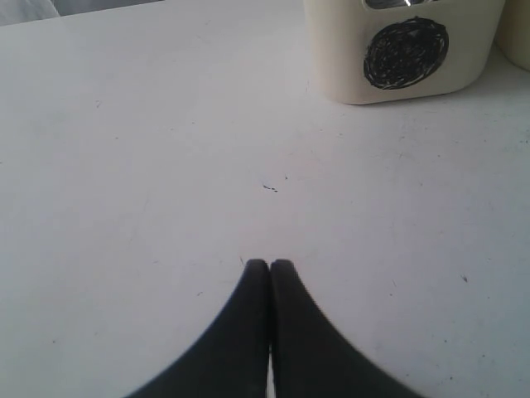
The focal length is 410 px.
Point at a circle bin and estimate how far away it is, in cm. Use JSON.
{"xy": [331, 58], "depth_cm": 34.4}
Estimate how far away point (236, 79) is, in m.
0.447
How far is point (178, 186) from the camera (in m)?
0.337
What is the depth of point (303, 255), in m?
0.270
